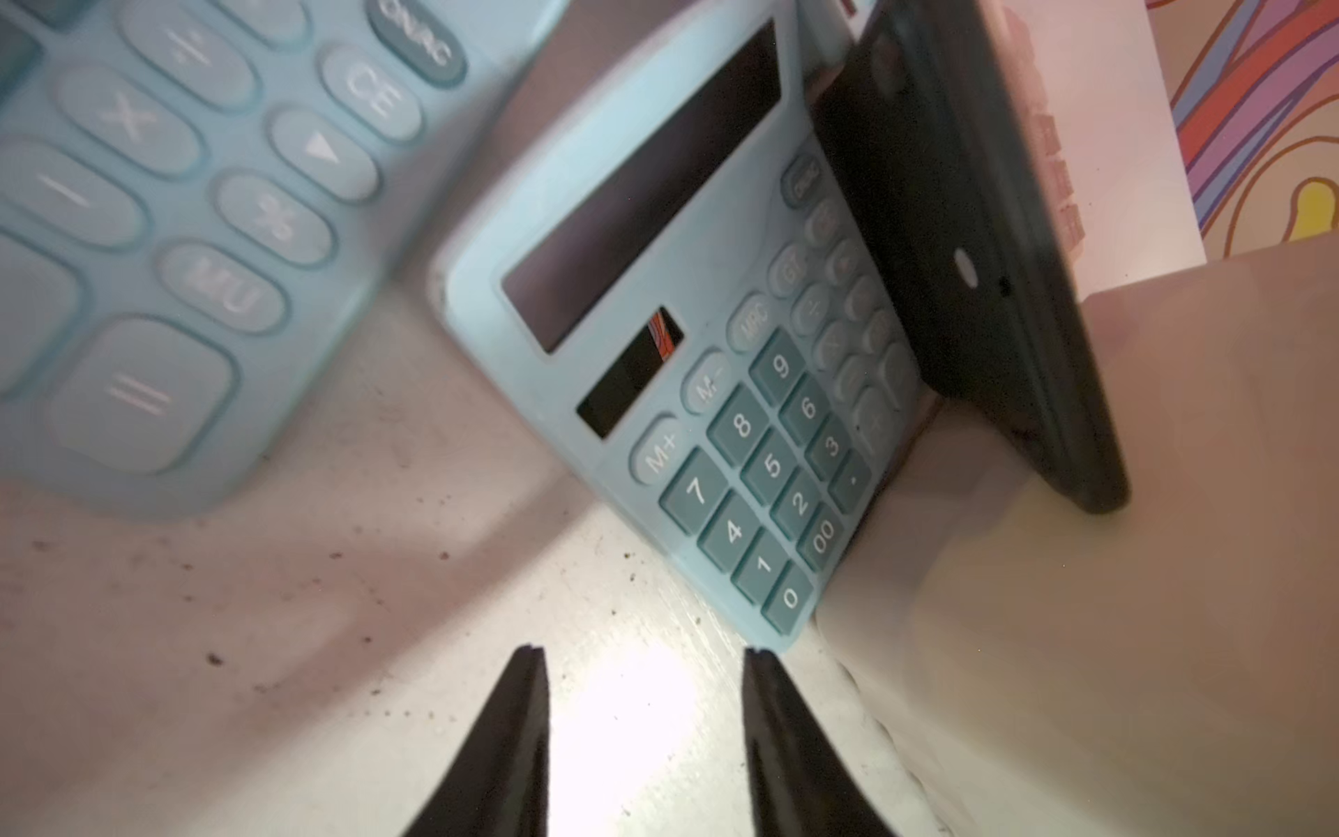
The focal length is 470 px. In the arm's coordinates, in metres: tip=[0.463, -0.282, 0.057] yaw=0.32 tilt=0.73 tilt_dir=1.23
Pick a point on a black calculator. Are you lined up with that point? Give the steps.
Black calculator: at (963, 254)
Spot straight below the gripper: (602, 616)
Offset right in the picture ≈ 0.061 m
Offset up in the picture ≈ 0.084 m
Picture right, in the arm's axes = (cos(yaw), sin(yaw)) = (cos(0.32), sin(0.32)) = (0.949, 0.315)
Picture up, in the arm's axes = (-sin(yaw), cos(yaw)) = (-0.315, 0.949)
Move = offset right × picture right + offset up × picture up = 0.061 × (0.949, 0.315) + 0.084 × (-0.315, 0.949) = (0.031, 0.099) m
New position = tip + move = (0.463, -0.282) + (0.031, 0.099) = (0.494, -0.183) m
Length of the move = √(0.031² + 0.099²) = 0.104 m
Lined up (within 0.02 m)? 0.104 ≥ 0.02, so no
